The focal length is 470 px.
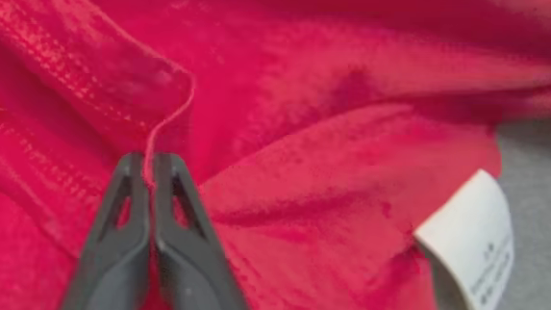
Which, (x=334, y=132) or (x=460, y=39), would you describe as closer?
(x=334, y=132)

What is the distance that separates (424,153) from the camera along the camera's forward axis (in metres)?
0.151

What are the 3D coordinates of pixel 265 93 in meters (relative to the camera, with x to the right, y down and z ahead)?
(-0.003, -0.017, 0.136)

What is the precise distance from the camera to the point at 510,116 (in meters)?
0.181

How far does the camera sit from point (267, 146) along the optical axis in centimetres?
13.2

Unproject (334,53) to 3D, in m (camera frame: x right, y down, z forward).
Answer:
(0.017, -0.031, 0.147)

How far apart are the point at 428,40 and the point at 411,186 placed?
0.164ft

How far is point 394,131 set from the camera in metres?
0.152

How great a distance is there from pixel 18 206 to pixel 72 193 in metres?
0.015

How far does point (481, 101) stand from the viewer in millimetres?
168

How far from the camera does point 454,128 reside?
0.167m

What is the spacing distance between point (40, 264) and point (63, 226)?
0.034 feet

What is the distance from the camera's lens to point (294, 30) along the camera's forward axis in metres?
0.144

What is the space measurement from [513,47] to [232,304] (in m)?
0.140

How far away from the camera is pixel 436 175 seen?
5.74 inches

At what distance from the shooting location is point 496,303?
0.143 metres

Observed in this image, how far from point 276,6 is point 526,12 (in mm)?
77

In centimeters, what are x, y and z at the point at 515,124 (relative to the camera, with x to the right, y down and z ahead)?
(8.3, -1.1, 18.9)
